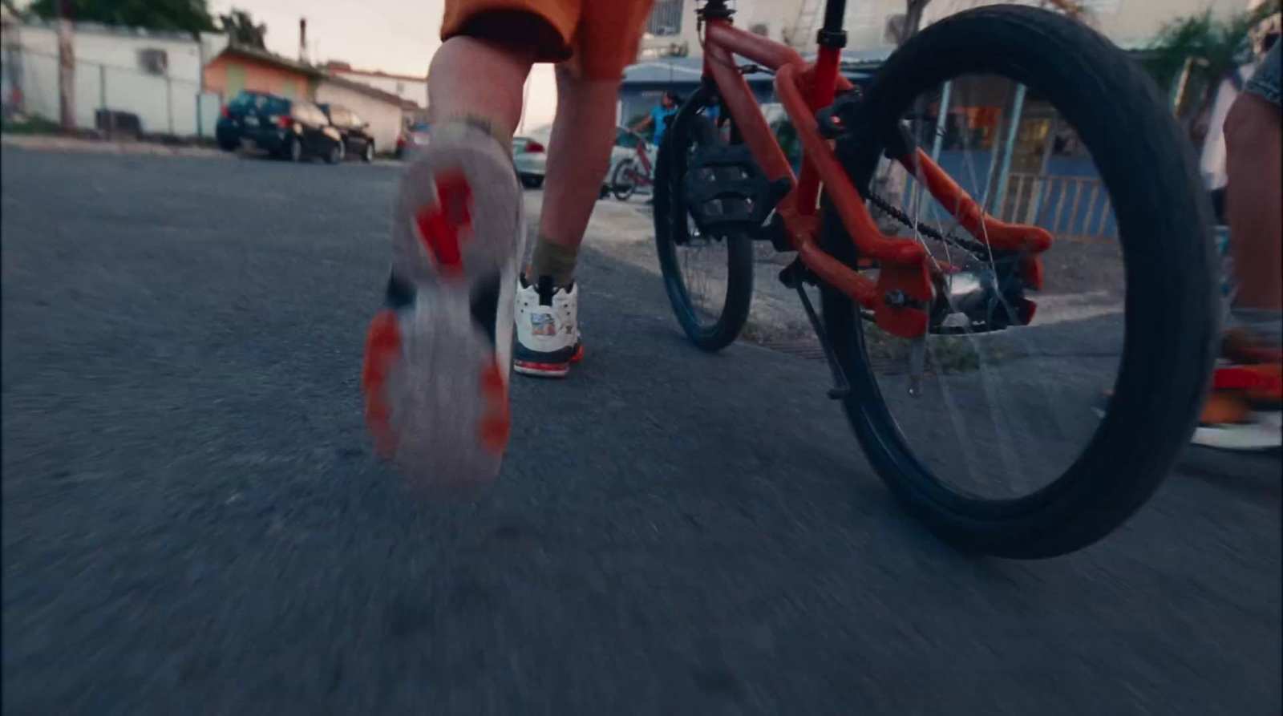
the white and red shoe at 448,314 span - 32 cm
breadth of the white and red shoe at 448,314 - 11 cm
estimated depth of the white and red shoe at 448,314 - 95 cm
